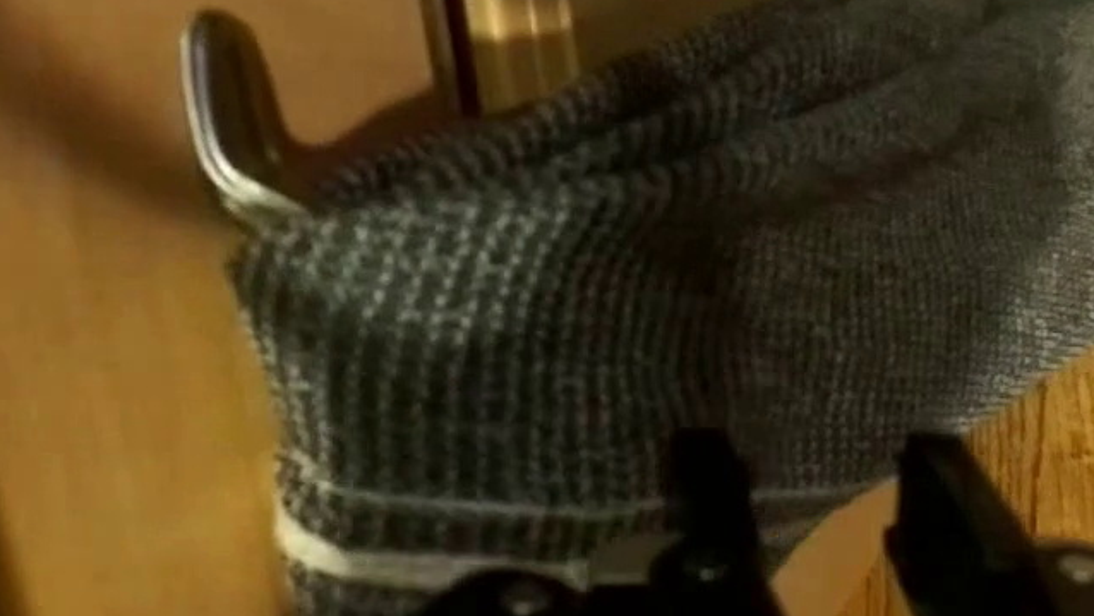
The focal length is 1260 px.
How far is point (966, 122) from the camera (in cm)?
28.7
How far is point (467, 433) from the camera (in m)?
0.171
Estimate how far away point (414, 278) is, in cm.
16.5
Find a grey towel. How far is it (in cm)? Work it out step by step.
Location: (834, 213)
Endpoints: (622, 61), (829, 510)
Span in the image = √((829 − 622)² + (510 − 61)²) = 494 px
Physical span ≈ 9.1 cm
Distance = focal length × physical span ÷ span in the image = 1260 × 9.1 ÷ 494 = 23.2 cm
